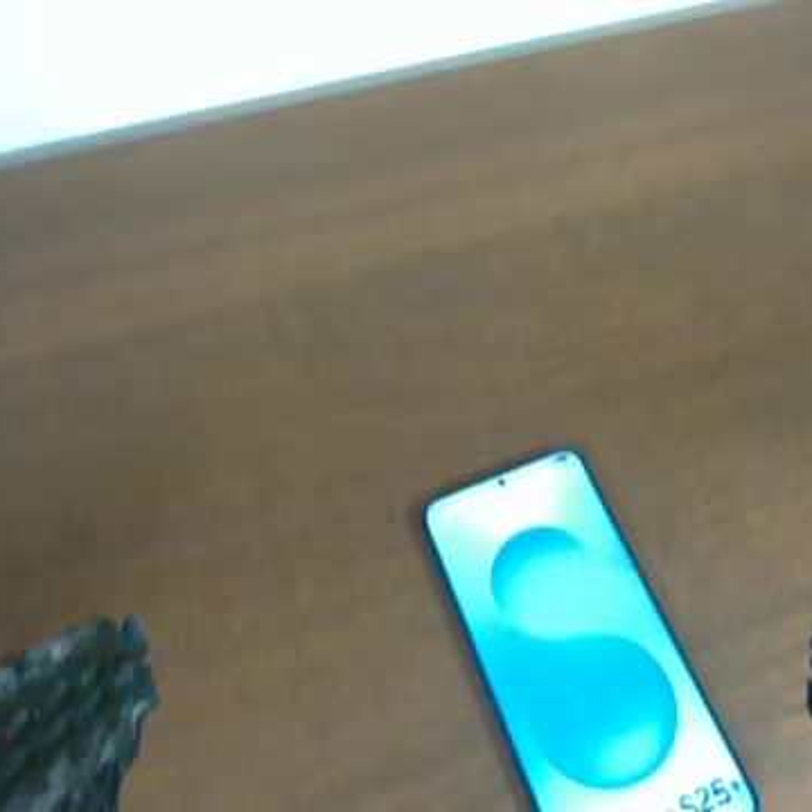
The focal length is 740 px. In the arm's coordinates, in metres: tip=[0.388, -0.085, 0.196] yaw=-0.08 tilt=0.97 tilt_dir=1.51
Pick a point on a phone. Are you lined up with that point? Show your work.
Phone: pixel (612, 725)
Spot straight below the gripper: (504, 767)
Gap right in the image ≈ 0.041 m
Gap up in the image ≈ 0.014 m
Image right, in the arm's axes = (cos(yaw), sin(yaw)) = (cos(-0.08), sin(-0.08)) = (0.997, -0.080)
Image up, in the arm's axes = (-sin(yaw), cos(yaw)) = (0.080, 0.997)
Move = gap right * image right + gap up * image up = 0.041 * (0.997, -0.080) + 0.014 * (0.080, 0.997) = (0.042, 0.011) m
Target = tip + move = (0.388, -0.085) + (0.042, 0.011) = (0.430, -0.074) m
Distance to move = sqrt(0.042^2 + 0.011^2) = 0.043 m
Lined up (within 0.02 m)? 0.043 >= 0.02, so no
